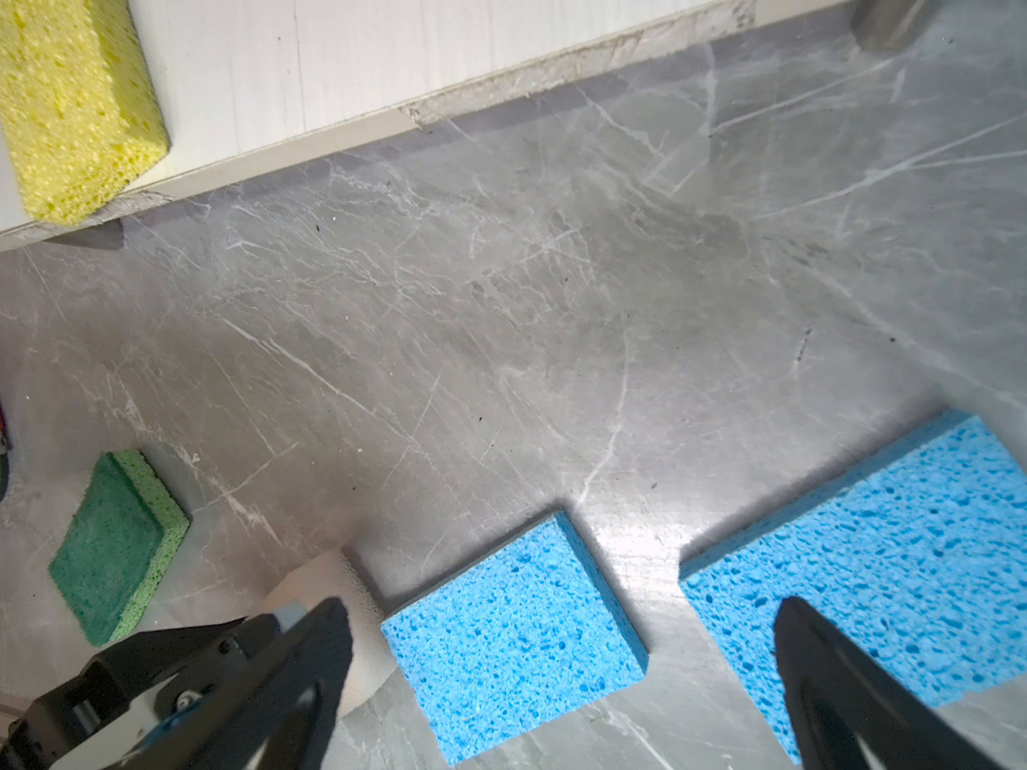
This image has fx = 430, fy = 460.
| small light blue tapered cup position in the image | Not in frame. |
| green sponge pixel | (119,547) |
